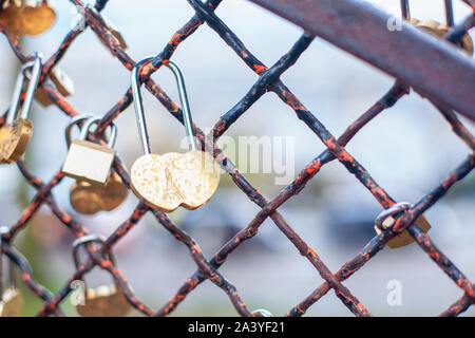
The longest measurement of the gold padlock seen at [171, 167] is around 93 millimetres.
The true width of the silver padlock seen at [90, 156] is 30 millimetres.
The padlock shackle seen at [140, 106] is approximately 34 millimetres in width.
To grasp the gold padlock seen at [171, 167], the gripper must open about 48 millimetres.
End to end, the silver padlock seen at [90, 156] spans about 44 millimetres.
